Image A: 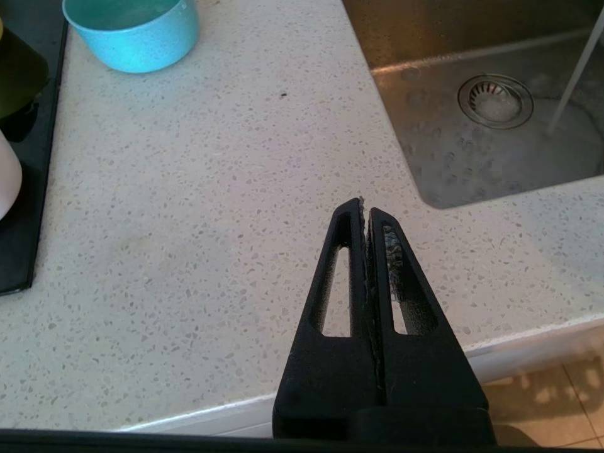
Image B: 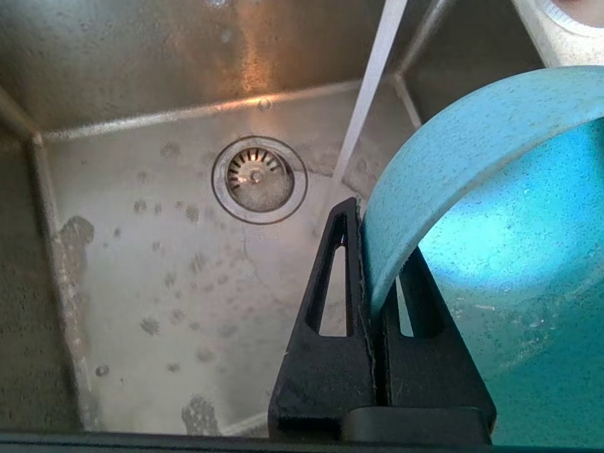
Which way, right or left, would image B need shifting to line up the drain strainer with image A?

right

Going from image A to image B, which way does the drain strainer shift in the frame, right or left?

left

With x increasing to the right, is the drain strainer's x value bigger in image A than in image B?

yes

